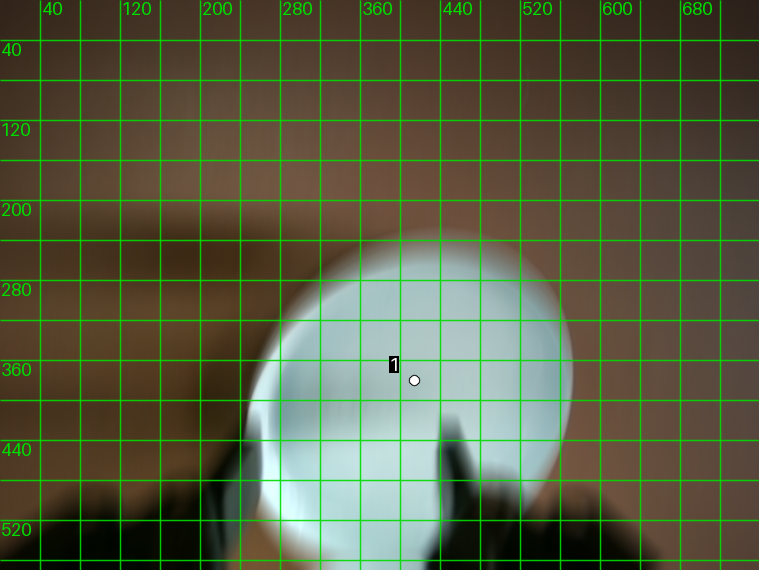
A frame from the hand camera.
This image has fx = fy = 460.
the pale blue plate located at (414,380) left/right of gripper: Right
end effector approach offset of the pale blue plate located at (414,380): 3.6 inches
